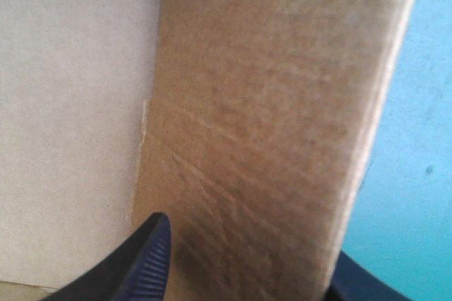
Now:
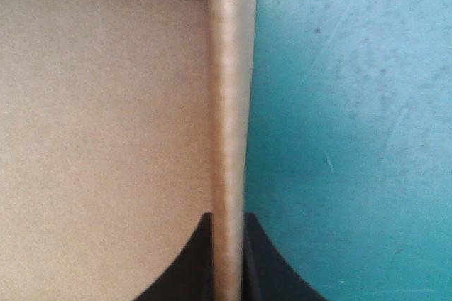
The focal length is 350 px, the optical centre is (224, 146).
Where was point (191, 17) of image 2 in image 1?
out of view
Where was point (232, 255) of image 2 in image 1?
moved
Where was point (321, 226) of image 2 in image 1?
hidden
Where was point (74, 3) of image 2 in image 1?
out of view
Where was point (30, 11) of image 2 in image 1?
out of view
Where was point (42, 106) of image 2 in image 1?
[21, 34]
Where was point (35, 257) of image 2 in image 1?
out of view
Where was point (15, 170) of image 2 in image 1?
out of view
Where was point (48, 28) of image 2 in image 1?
out of view
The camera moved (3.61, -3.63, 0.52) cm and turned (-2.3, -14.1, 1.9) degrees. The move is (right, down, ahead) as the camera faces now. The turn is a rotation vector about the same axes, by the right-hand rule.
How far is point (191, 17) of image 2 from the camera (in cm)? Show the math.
In image 1: out of view, so can't triangulate
Estimated depth: about 14.8 cm
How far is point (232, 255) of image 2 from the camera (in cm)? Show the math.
In image 1: it moved, so can't triangulate
Estimated depth: about 9.2 cm
